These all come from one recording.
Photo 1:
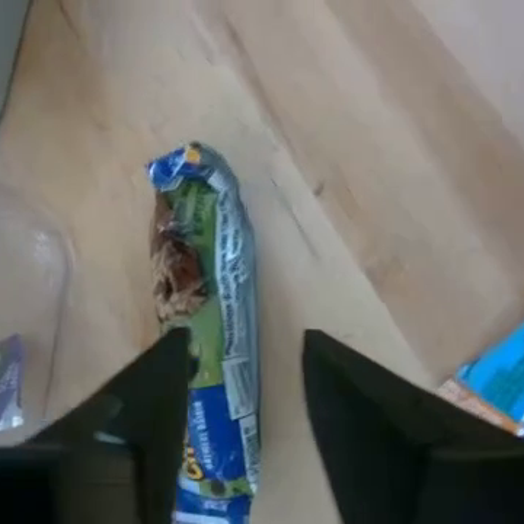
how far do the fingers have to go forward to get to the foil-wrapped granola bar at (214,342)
4.1 centimeters forward.

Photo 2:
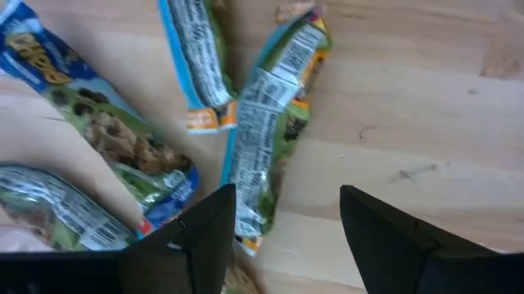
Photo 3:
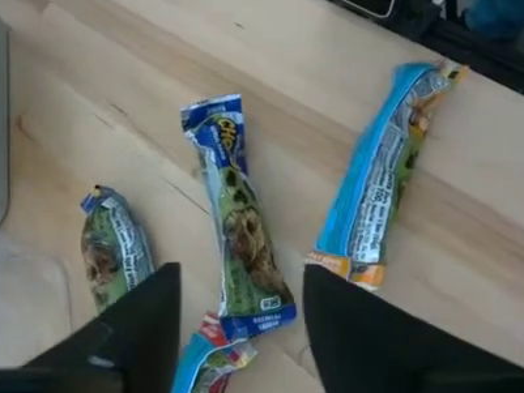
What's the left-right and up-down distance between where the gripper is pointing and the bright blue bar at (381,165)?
Jog 7.7 centimeters right and 0.4 centimeters up.

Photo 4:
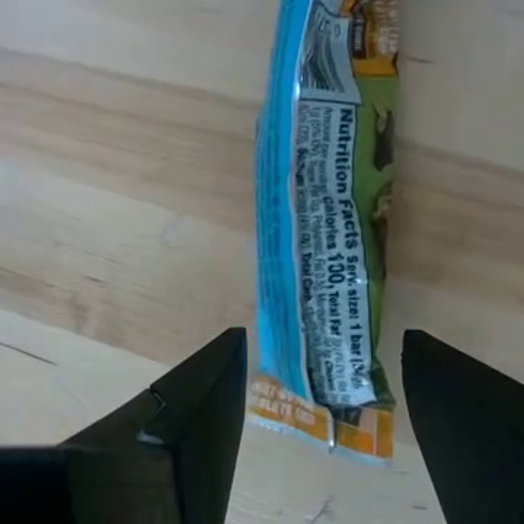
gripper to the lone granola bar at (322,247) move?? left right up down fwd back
Approximately 0.2 centimeters left, 2.5 centimeters up and 0.3 centimeters back.

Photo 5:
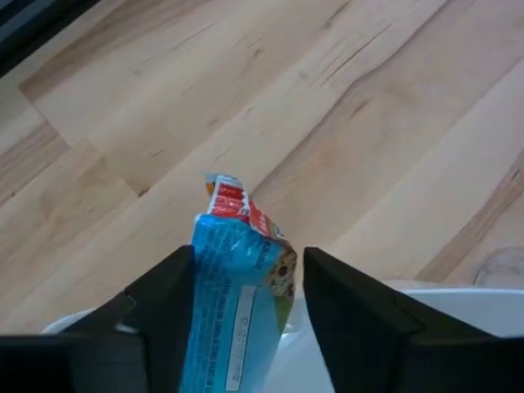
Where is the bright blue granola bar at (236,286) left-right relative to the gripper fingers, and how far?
0.4 centimeters left.

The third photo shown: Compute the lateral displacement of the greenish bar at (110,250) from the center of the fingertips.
Roughly 6.3 centimeters left for the greenish bar at (110,250).

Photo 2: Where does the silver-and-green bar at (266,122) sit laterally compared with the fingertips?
Something like 0.9 centimeters left.

